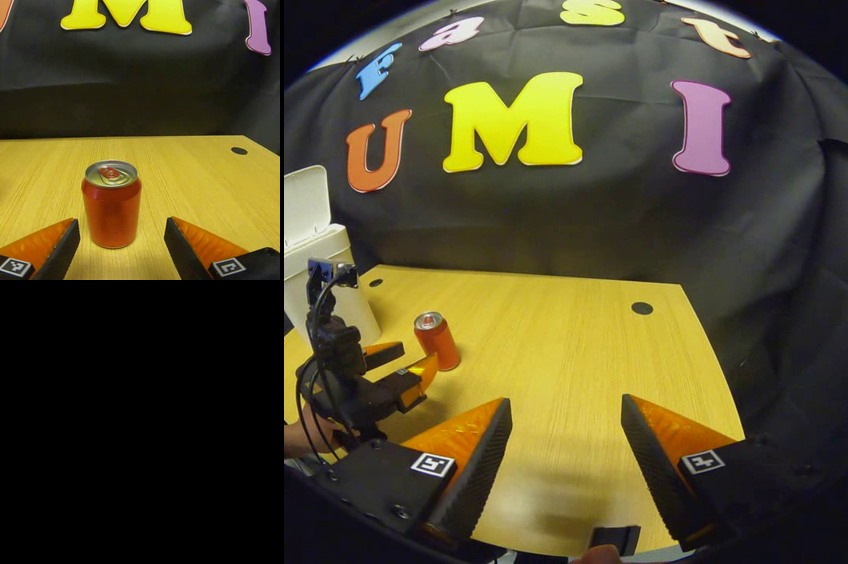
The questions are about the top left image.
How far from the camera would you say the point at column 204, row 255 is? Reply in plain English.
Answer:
Measured from the camera, the point at column 204, row 255 is 84 millimeters away.
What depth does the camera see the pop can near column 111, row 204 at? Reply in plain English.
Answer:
In this image, the depth of the pop can near column 111, row 204 is roughly 156 millimeters.
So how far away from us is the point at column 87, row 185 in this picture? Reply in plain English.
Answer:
As far as I can tell, the point at column 87, row 185 is 163 millimeters from the camera.
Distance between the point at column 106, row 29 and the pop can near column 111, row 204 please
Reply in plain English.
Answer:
The Euclidean distance from the point at column 106, row 29 to the pop can near column 111, row 204 measures 440 millimeters.
